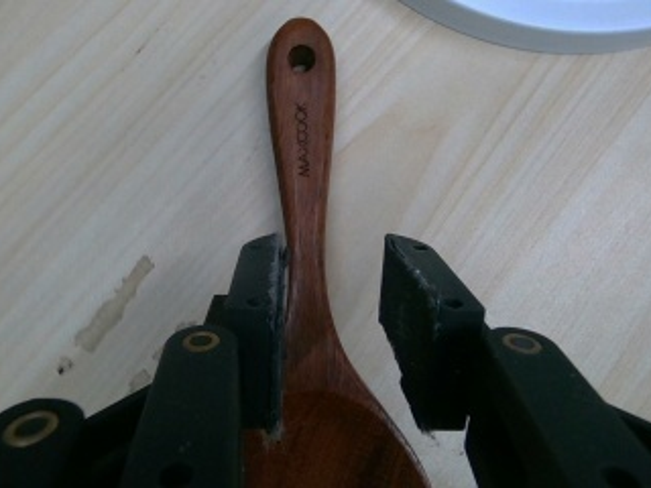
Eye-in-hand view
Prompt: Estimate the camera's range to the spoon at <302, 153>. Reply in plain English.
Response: The camera is 0.145 meters from the spoon at <302, 153>.

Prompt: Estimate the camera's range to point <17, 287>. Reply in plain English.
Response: The camera is 0.148 meters from point <17, 287>.

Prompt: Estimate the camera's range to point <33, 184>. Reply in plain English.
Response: The camera is 0.152 meters from point <33, 184>.

